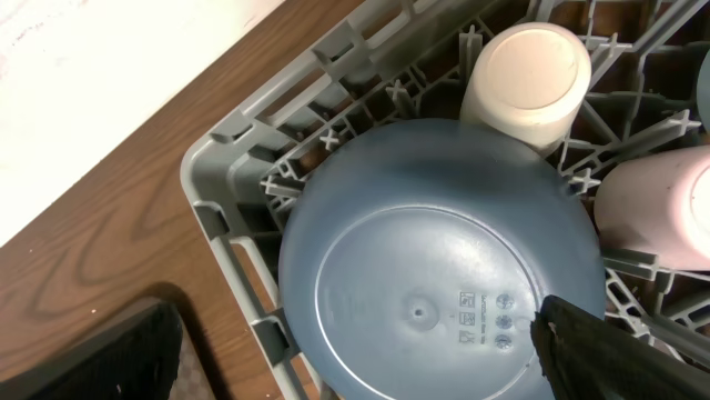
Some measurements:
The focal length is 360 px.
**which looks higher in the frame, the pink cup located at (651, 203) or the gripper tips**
the pink cup located at (651, 203)

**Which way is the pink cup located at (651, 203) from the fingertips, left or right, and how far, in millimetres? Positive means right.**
151

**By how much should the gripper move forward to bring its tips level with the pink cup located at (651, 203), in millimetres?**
92

